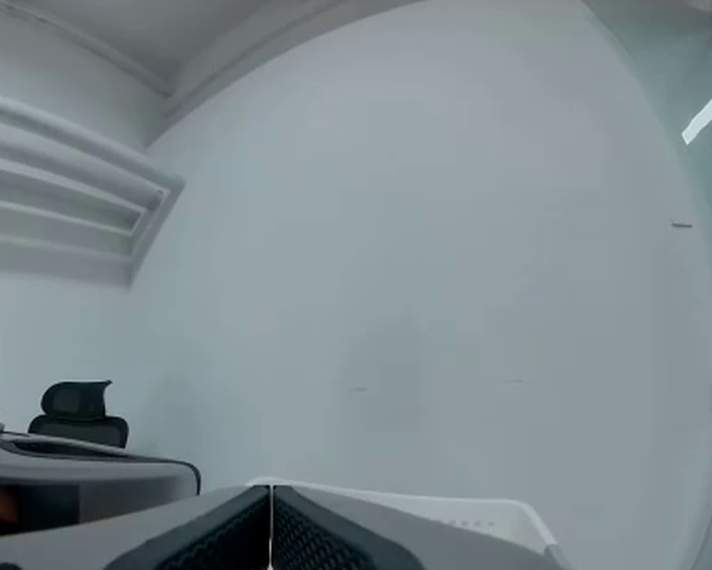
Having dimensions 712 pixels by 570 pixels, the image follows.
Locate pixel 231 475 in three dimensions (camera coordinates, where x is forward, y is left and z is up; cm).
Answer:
(84.2, 45.4, -73.4)

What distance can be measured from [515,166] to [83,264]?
1808mm

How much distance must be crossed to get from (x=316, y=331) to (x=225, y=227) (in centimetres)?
57.7

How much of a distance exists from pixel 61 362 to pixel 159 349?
499mm

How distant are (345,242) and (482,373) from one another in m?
0.54

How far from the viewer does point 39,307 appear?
0.75 metres

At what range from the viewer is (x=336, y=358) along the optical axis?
0.83 meters

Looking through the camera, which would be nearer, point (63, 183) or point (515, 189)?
point (515, 189)

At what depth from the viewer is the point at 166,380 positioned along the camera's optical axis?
3.315 feet

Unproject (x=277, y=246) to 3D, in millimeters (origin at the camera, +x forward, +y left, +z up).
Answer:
(957, 266, 141)

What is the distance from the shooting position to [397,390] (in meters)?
0.76

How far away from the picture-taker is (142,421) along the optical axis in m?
1.02

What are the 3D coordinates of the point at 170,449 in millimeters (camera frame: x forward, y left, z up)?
(947, 834, -749)

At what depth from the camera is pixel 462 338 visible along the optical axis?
2.454 ft

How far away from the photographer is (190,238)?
1101 millimetres

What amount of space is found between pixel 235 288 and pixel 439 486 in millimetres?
942

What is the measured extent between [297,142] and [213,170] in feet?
1.40

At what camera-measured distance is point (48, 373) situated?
28.18 inches

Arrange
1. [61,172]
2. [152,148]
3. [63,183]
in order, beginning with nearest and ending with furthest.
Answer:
[61,172], [63,183], [152,148]

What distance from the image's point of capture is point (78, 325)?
0.91m

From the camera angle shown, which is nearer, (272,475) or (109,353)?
(272,475)

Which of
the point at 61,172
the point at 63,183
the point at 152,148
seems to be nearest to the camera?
the point at 61,172

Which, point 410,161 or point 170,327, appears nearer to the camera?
point 410,161
